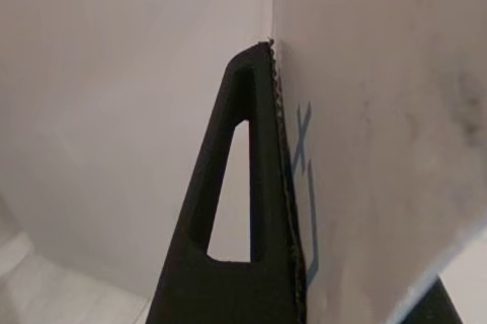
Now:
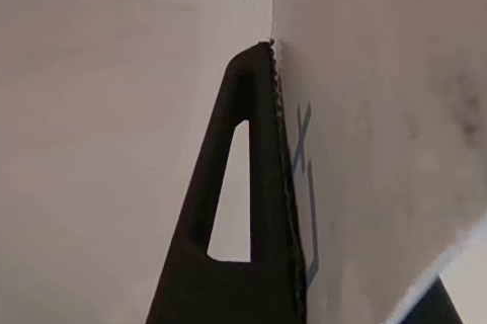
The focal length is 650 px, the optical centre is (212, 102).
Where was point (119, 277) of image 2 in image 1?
[19, 37]
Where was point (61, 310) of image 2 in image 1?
[2, 105]
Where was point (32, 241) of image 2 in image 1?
out of view
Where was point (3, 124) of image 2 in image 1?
out of view
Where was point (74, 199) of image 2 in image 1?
out of view
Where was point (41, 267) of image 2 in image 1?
out of view
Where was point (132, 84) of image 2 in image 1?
out of view
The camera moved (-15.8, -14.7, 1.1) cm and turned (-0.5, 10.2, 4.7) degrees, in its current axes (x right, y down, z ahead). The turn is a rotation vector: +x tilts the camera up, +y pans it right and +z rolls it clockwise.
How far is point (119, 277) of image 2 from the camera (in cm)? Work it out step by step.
Match in image 1: (19, 37)
Lens distortion: small
With the camera's turn undone = (19, 37) rotated by (0.5, -10.2, -4.7) degrees = (-121, 48)
Parallax in x = -121 - 119 = -240 px
Pixels from centre = -121 - 212 = -333 px
Depth = (focal length × move right - pixels from centre × move ahead) / parallax = (650 × (-15.8) - (-333) × 1.1) / (-240) = (-10270 - (-366.3)) / (-240) = -9903.7 / (-240) = 41.3 cm
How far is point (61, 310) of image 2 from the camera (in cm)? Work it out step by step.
Match in image 1: (2, 105)
Lens distortion: small
With the camera's turn undone = (2, 105) rotated by (0.5, -10.2, -4.7) degrees = (-134, 123)
Parallax in x = -134 - 61 = -195 px
Pixels from centre = -134 - 212 = -346 px
Depth = (focal length × move right - pixels from centre × move ahead) / parallax = (650 × (-15.8) - (-346) × 1.1) / (-195) = (-10270 - (-380.6)) / (-195) = -9889.4 / (-195) = 50.7 cm
